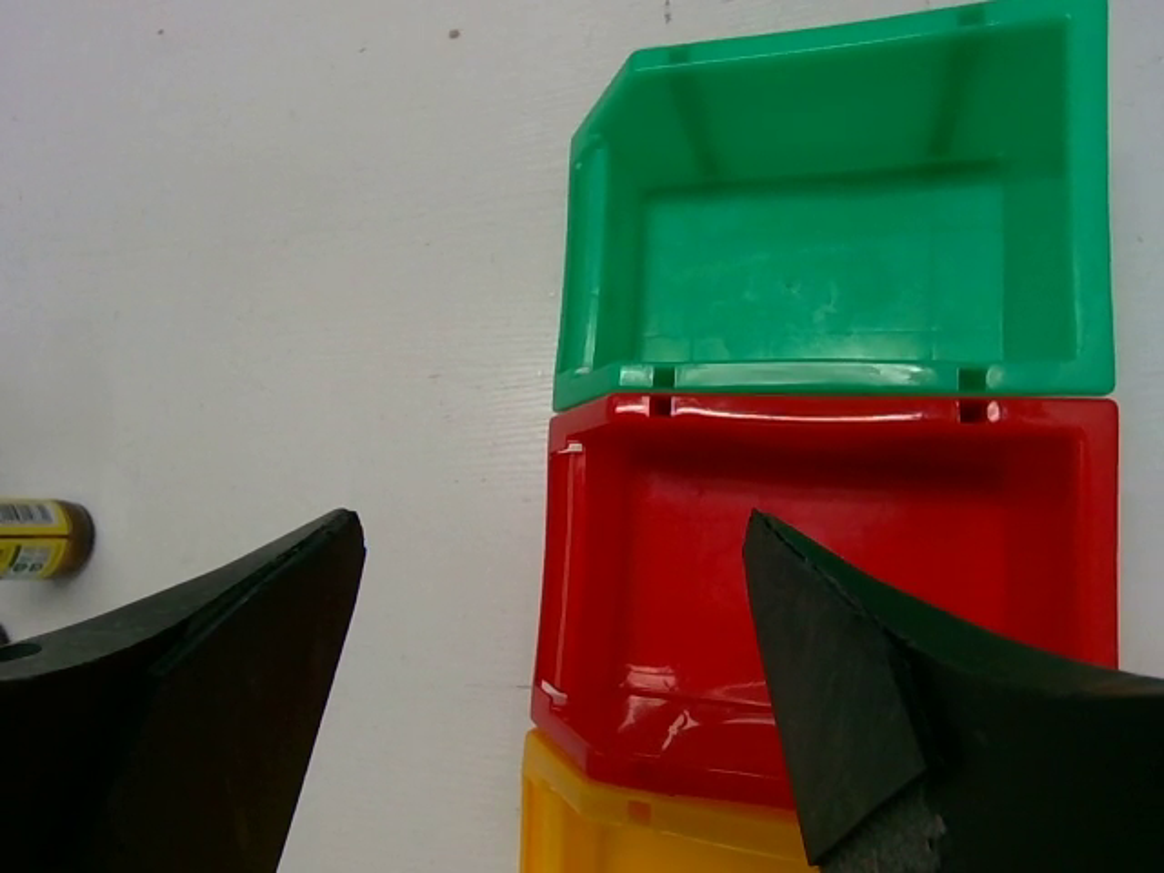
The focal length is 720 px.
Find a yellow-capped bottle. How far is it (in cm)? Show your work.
Location: (46, 535)
Edge pixels: (44, 579), (48, 501)
Apparent size = √((48 − 44)² + (579 − 501)²) = 78 px
Real size ≈ 4.2 cm
Depth = focal length × real size ÷ apparent size = 720 × 4.2 ÷ 78 = 38.8 cm
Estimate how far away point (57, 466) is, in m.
0.412
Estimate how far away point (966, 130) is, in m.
0.256
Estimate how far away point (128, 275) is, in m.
0.415
